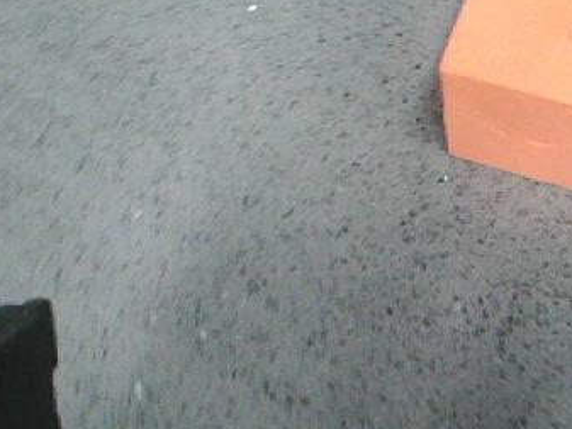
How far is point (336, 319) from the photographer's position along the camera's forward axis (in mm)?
297

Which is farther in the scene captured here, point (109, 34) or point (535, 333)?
point (109, 34)

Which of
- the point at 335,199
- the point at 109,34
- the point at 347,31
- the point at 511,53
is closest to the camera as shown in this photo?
the point at 511,53

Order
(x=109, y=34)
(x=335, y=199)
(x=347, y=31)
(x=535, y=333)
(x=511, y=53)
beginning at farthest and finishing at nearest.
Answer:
(x=109, y=34) → (x=347, y=31) → (x=335, y=199) → (x=535, y=333) → (x=511, y=53)

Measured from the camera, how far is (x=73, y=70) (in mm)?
364

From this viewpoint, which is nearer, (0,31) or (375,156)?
(375,156)

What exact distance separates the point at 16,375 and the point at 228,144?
9.71 inches

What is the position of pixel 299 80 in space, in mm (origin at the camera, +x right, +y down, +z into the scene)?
(5, -54, 335)

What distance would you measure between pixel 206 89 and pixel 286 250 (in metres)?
0.080

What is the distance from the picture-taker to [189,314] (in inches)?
12.25

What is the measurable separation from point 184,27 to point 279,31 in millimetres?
43

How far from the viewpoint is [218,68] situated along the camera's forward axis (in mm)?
347

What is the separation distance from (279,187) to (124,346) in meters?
0.081

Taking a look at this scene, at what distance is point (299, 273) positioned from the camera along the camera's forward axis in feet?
1.004

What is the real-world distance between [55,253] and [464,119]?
0.167 m

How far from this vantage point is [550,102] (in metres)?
0.240

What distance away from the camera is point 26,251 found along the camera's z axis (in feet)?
1.105

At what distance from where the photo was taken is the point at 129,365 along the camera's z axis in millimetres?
309

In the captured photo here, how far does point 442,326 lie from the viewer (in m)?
0.286

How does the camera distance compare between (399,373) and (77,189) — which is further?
(77,189)

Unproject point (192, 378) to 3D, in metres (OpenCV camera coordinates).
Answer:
(-0.033, 0.058, 0.302)

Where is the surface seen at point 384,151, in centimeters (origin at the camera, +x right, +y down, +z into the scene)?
(3.8, -2.4, 31.5)

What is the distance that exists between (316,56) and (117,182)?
0.310ft
